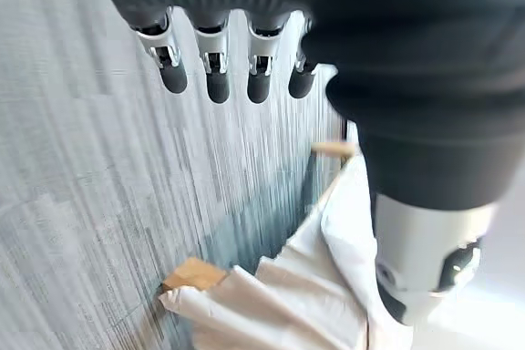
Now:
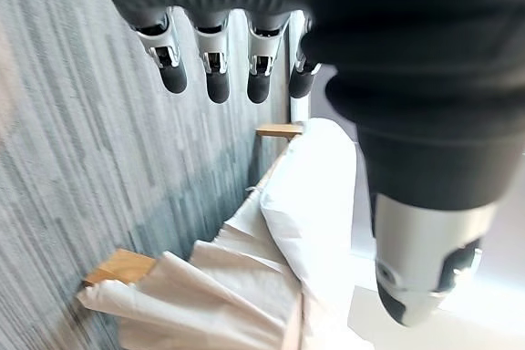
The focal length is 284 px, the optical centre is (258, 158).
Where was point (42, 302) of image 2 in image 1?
[131, 299]
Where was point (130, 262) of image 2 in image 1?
[201, 270]
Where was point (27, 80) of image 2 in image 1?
[135, 114]
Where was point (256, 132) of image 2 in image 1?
[311, 150]
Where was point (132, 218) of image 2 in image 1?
[202, 229]
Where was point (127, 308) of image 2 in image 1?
[201, 314]
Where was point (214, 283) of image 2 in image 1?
[280, 300]
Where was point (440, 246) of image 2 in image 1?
on the gripper
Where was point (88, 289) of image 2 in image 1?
[169, 293]
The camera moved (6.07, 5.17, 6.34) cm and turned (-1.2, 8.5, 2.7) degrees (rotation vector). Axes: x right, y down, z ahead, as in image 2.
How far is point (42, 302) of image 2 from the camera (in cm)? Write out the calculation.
In image 1: (131, 299)
Lens distortion: small
Without the rotation = (131, 299) rotated by (1.2, -8.5, -2.7) degrees = (86, 310)
Parallax in x = 86 - 42 = 44 px
Pixels from centre = 86 - 258 = -172 px
Depth = (focal length * move right - pixels from centre * move ahead) / parallax = (284 * 6.07 - (-172) * 6.34) / 44 = (1723.88 - (-1090.48)) / 44 = 2814.36 / 44 = 64.0 cm
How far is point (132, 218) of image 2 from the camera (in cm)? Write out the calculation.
In image 1: (202, 229)
Lens distortion: small
Without the rotation = (202, 229) rotated by (1.2, -8.5, -2.7) degrees = (160, 229)
Parallax in x = 160 - 132 = 28 px
Pixels from centre = 160 - 258 = -98 px
Depth = (focal length * move right - pixels from centre * move ahead) / parallax = (284 * 6.07 - (-98) * 6.34) / 28 = (1723.88 - (-621.32)) / 28 = 2345.2 / 28 = 83.8 cm
